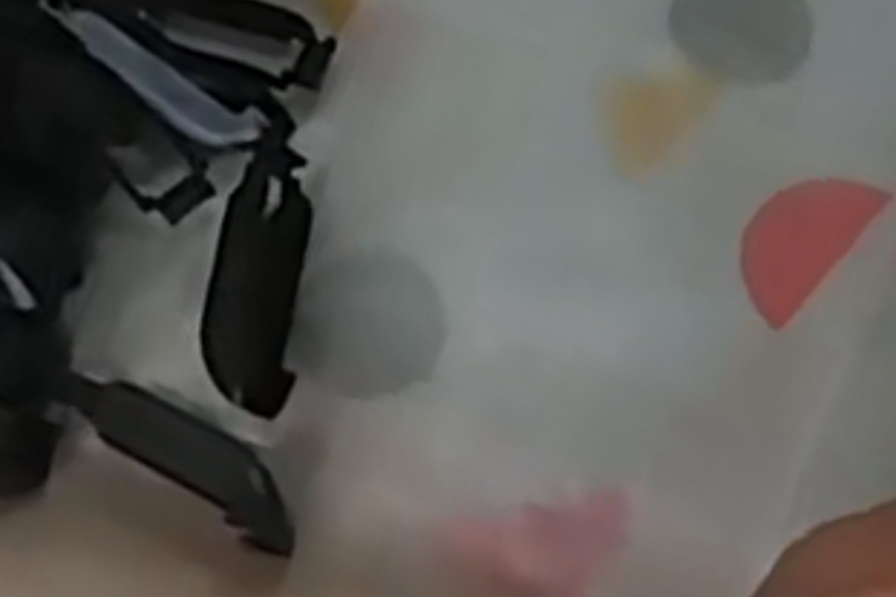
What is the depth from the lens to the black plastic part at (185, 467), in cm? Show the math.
Opposite edges: (65, 377), (295, 541)
Physical span across the view ≈ 5.5 cm
Span in pixels = √((295 - 65)² + (541 - 377)²) = 282 px
Focal length ≈ 1710 px
Distance = focal length × physical span / span in pixels = 1710 × 5.5 / 282 = 33.4 cm
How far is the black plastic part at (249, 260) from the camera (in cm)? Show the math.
Opposite edges: (278, 133), (243, 413)
Physical span across the view ≈ 5.8 cm
Span in pixels = √((278 - 243)² + (413 - 133)²) = 282 px
Distance = focal length × physical span / span in pixels = 1710 × 5.8 / 282 = 35.2 cm
